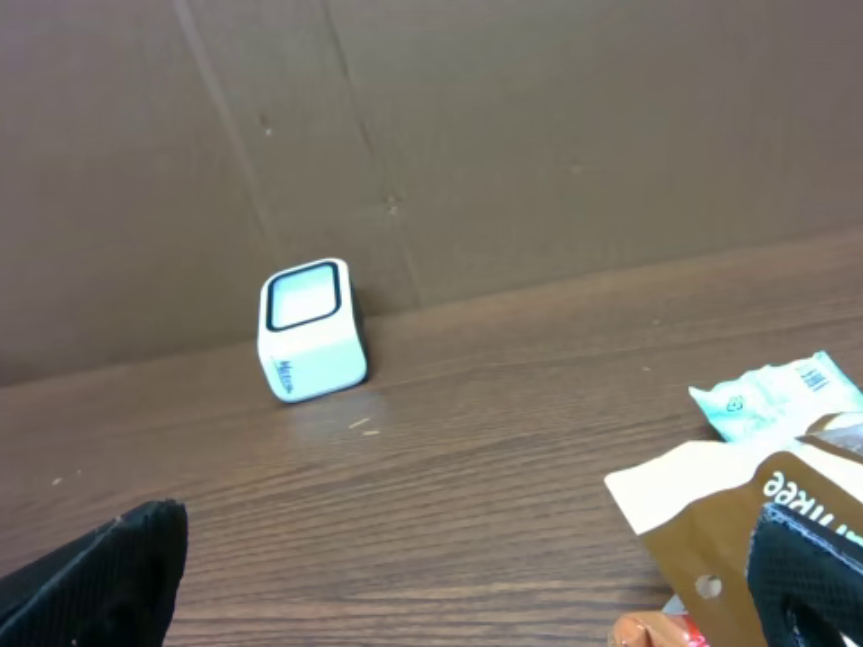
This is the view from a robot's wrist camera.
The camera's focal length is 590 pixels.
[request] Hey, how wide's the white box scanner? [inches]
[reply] about 3.8 inches
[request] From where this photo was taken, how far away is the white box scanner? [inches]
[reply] about 20.6 inches
